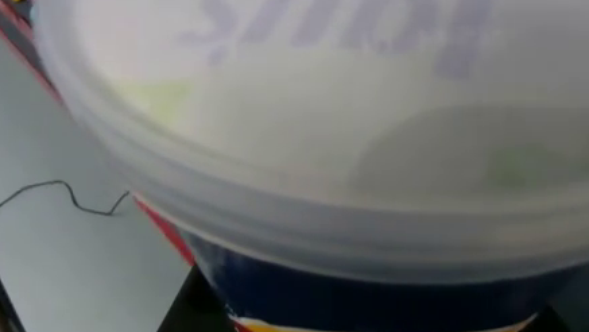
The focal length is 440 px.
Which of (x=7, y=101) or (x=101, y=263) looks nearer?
(x=101, y=263)

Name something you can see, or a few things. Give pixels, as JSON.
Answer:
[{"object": "translucent lid", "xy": [390, 101]}]

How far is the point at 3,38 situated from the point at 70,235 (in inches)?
42.87

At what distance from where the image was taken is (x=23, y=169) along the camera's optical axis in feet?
5.128

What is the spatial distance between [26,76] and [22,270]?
0.865m

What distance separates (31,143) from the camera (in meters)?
1.623

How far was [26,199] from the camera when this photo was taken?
1.498m

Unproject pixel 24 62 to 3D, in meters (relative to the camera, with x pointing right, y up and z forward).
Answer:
(-1.090, 0.415, 1.848)

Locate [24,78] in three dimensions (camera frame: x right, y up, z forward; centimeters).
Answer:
(-108.0, 34.6, 182.7)

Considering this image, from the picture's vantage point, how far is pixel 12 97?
177.6cm

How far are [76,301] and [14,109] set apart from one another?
2.899ft

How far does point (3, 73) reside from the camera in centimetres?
186.6

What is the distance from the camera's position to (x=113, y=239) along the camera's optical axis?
1.355 meters

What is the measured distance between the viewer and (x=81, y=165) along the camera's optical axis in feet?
5.018

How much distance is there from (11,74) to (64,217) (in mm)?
790

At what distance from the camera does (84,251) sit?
135.6 centimetres
